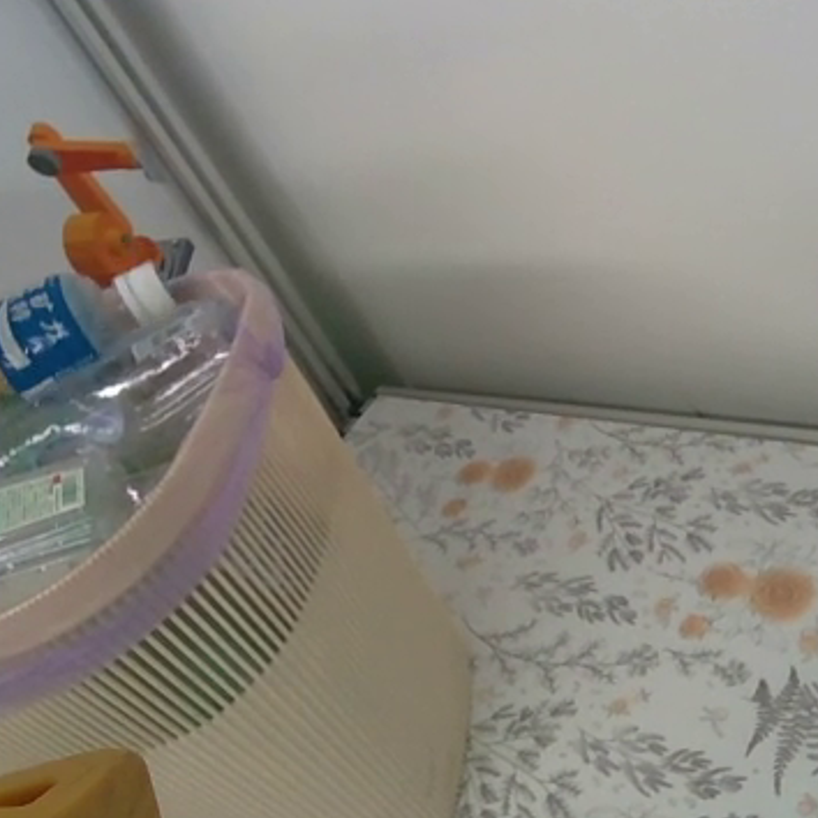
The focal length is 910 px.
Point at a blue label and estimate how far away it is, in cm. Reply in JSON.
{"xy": [33, 336], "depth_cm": 45.7}
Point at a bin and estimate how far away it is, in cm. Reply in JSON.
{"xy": [255, 638], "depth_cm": 41.1}
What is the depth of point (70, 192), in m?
0.743
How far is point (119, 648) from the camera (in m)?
0.368
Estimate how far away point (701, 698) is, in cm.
53.9
